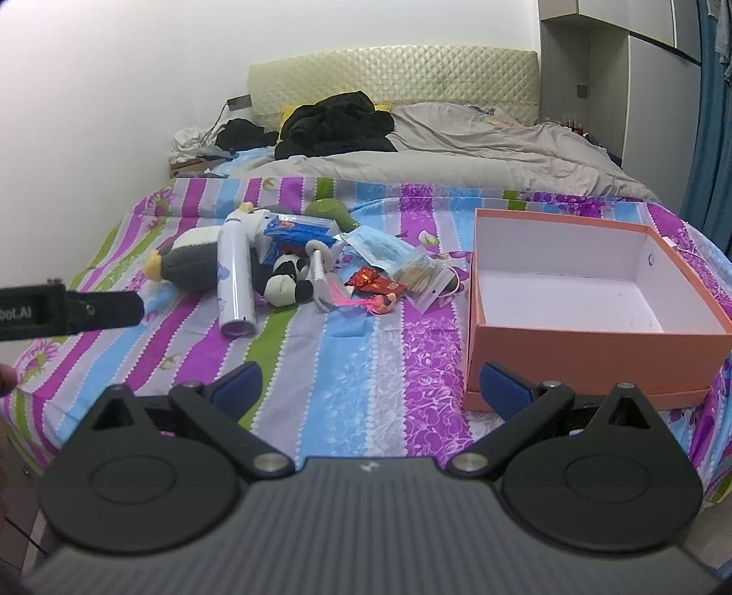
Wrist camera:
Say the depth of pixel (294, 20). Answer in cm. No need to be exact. 165 cm
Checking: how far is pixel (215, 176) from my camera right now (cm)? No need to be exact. 114 cm
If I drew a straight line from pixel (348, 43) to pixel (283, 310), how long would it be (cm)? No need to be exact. 195 cm
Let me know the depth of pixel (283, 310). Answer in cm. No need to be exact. 55 cm
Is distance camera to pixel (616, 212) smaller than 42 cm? No
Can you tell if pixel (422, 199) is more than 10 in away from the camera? Yes
